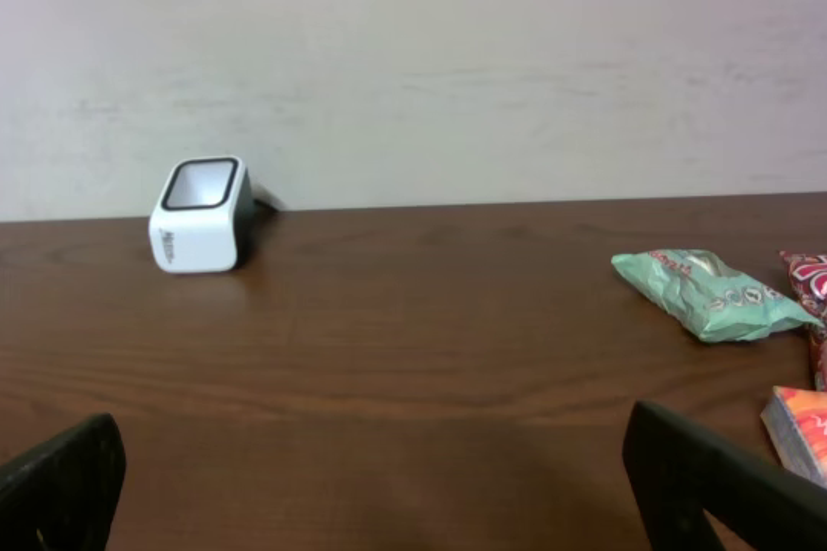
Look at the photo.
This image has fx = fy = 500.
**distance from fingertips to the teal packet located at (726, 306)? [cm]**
approx 35cm

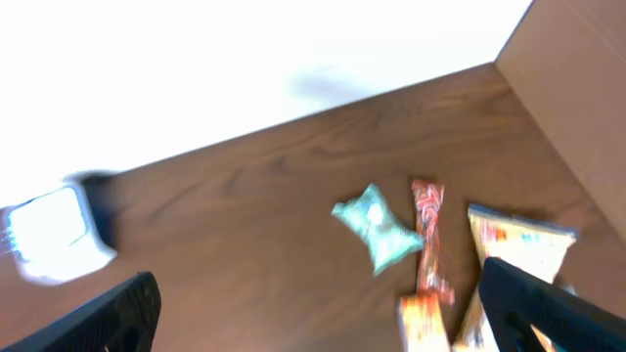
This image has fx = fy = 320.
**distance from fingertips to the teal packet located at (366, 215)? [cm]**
approx 38cm

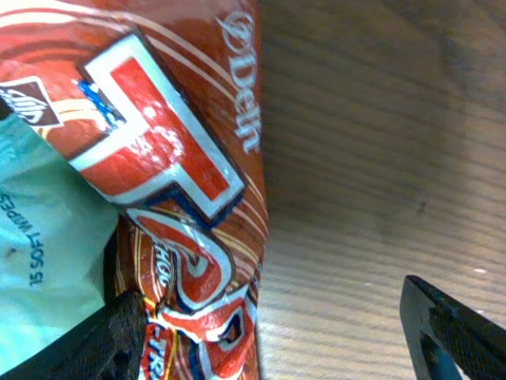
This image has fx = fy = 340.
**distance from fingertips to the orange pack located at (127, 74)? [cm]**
approx 7cm

